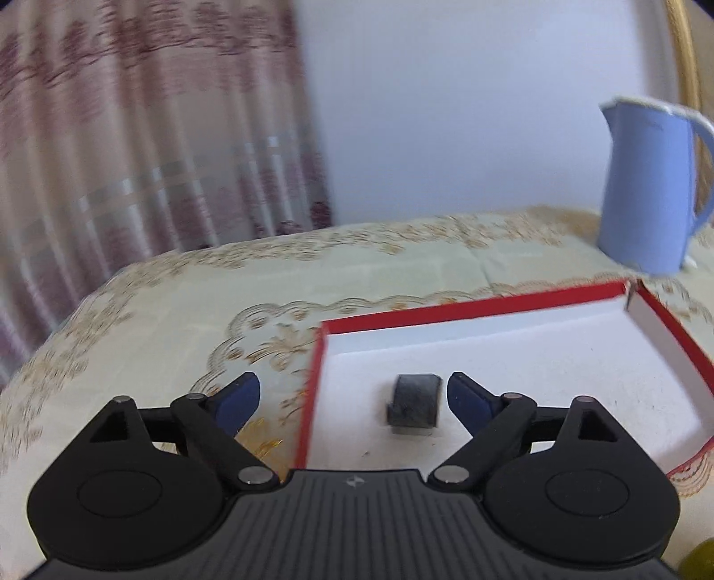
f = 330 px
Q: Guess how far the red tray at (468, 307) is from the lens.
A: About 274 mm
Q: The spot at (627, 230) — depth?
A: About 328 mm
Q: What's the camera's distance to the spot at (553, 200)?
A: About 968 mm
Q: The dark chunk at (414, 403) is how far from the camera?
A: About 210 mm
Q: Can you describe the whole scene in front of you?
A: Your black gripper is at the bottom of the view, facing a white tray with a red rim that has a small dark block in it. The tray sits on a cream tablecloth with a floral pattern, with a blue jug to the right and part of something yellow-green at the lower right edge. Behind the table are a patterned curtain and a plain pale wall.
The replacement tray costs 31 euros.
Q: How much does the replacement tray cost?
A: 31 euros
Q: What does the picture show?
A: A black gripper is in front of a red-rimmed white tray holding a small dark block, on a table with a patterned cloth and a blue jug.
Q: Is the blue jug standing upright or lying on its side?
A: Standing upright
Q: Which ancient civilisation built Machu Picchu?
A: The Inca
